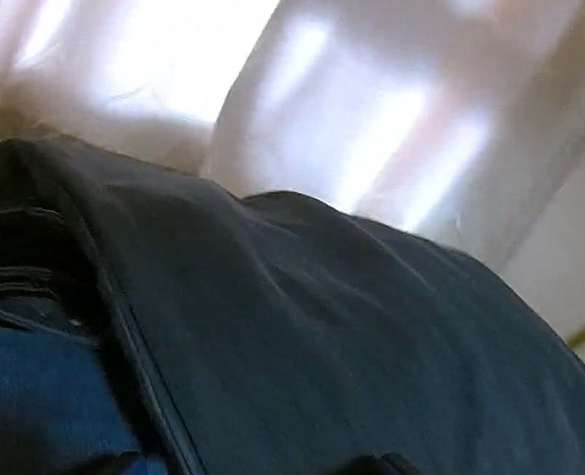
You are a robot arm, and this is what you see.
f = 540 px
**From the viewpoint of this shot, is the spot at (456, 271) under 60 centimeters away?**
yes

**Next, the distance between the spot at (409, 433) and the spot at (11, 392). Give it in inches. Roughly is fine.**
5 inches

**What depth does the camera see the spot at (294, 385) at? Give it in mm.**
165 millimeters

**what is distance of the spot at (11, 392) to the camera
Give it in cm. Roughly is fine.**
14 centimeters

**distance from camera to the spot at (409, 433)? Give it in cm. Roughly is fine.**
17 centimeters

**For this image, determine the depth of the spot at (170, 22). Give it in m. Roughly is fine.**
0.75 meters

